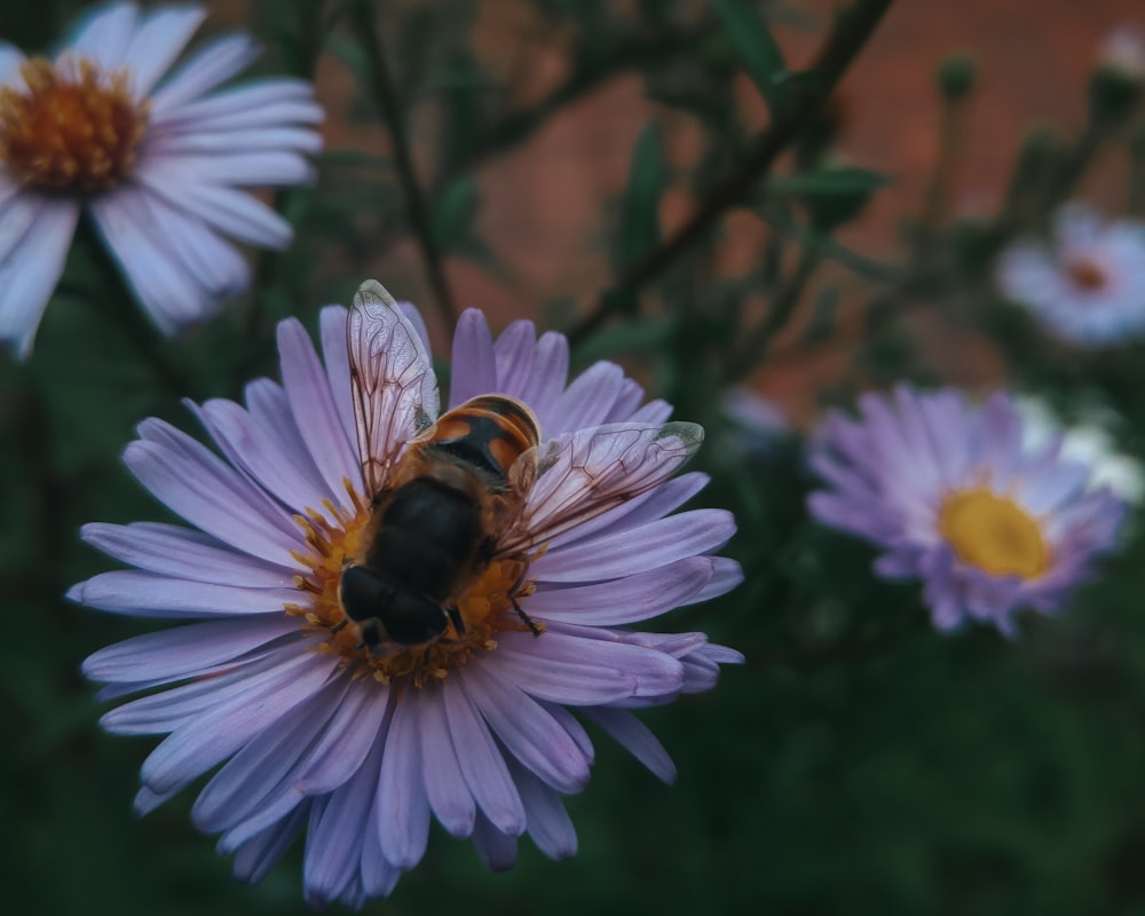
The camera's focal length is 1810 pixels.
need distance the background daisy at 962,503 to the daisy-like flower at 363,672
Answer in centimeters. 6.1 cm.
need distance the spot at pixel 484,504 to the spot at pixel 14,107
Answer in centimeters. 5.2 cm.
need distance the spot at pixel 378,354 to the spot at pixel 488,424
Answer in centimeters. 0.9 cm.
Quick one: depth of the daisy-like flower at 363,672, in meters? 0.117 m.
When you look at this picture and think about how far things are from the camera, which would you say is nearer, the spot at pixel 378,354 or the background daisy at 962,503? The spot at pixel 378,354.
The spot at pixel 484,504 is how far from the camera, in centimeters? 11.5 cm.
